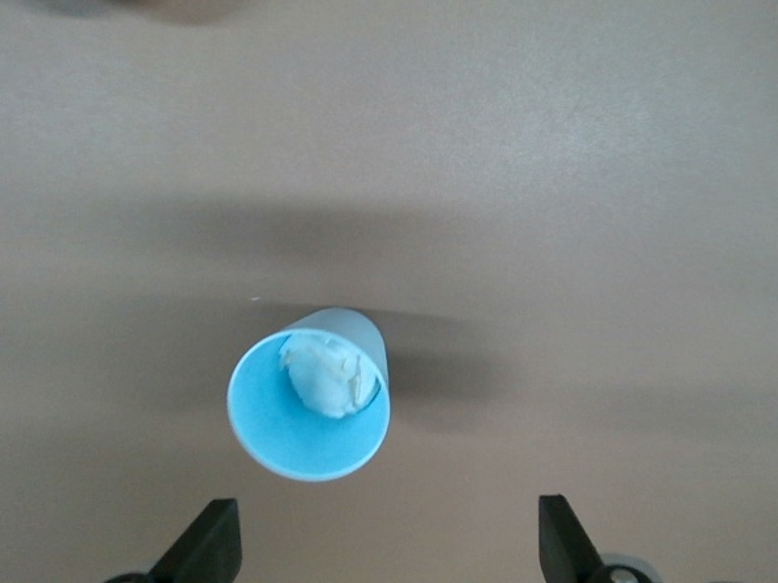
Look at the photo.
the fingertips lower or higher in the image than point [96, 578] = Higher
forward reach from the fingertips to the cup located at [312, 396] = 13.4 centimetres
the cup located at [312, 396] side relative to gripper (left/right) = Left
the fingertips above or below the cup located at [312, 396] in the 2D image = Below
